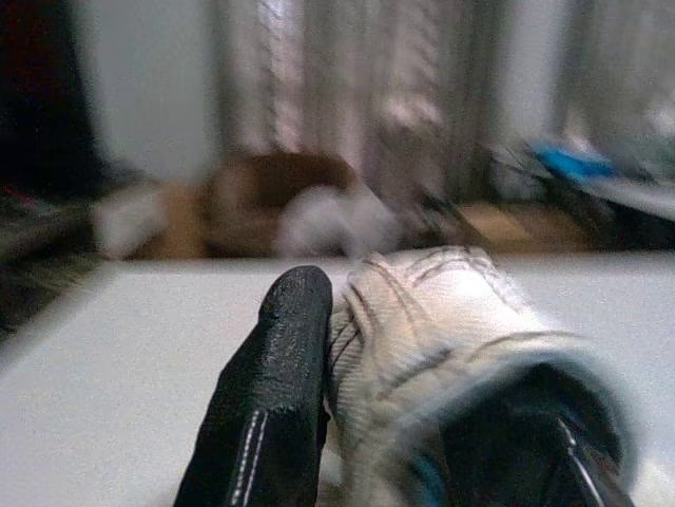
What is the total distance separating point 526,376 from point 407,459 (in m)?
0.023

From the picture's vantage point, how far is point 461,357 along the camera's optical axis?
67 millimetres

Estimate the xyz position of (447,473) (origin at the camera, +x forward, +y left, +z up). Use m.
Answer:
(0.068, -0.018, -0.034)

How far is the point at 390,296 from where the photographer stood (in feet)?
0.281

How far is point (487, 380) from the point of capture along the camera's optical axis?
2.51 inches

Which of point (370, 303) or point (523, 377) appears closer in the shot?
point (523, 377)

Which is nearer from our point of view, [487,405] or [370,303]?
[487,405]

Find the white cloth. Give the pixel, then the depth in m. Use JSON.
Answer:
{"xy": [443, 318], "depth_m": 0.074}

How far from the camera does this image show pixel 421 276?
3.51 inches

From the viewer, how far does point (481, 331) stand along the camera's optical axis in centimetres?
6.9

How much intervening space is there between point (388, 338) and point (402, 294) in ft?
0.040

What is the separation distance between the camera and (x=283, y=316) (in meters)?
0.071

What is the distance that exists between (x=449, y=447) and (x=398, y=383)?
0.012 metres

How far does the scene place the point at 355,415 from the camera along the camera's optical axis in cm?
7.0

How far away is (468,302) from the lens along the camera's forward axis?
0.077 meters

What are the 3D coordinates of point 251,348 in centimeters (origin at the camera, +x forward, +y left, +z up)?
(6.7, 1.3, -1.4)
